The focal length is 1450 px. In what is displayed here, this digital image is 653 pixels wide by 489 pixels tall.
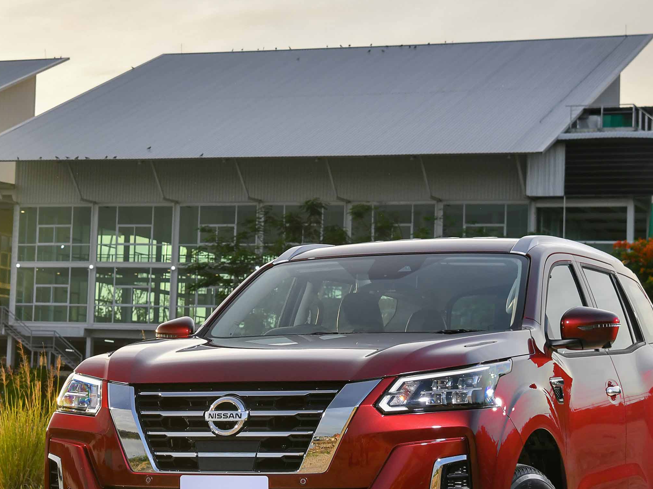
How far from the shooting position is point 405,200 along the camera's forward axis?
51622 mm

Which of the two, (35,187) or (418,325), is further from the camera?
(35,187)

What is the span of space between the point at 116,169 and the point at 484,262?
47830 millimetres

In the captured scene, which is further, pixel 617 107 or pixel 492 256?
pixel 617 107

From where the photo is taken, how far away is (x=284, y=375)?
19.4 feet

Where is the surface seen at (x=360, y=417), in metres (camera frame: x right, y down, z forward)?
(0.13, 0.69, 5.80)

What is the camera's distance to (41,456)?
13.7 m

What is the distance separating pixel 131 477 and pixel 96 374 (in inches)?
22.7

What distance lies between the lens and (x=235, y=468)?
5.89 m

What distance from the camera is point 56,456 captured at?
6.36 meters

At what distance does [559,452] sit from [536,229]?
43.0 m

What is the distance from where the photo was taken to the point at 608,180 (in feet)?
163

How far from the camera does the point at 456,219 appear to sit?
50.6m

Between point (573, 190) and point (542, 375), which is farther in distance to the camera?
point (573, 190)

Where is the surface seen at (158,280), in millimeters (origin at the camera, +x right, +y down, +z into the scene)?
(-6283, 1365, 54247)

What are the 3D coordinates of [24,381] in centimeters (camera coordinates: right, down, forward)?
(-350, 160, 1658)

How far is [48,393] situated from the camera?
1500 cm

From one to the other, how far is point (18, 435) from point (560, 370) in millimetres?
8169

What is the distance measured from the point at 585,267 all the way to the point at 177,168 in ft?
150

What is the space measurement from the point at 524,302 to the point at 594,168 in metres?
43.7

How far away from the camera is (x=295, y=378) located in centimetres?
590
